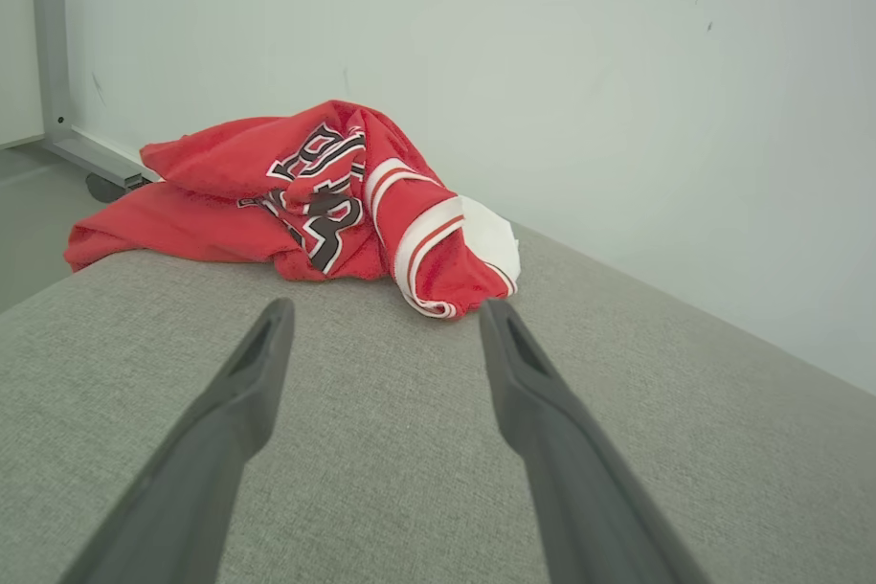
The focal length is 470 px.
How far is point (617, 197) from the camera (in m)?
0.600
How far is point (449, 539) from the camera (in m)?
0.196
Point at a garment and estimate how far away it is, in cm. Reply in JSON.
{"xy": [307, 192], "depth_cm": 26.3}
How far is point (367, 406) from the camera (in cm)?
23.4
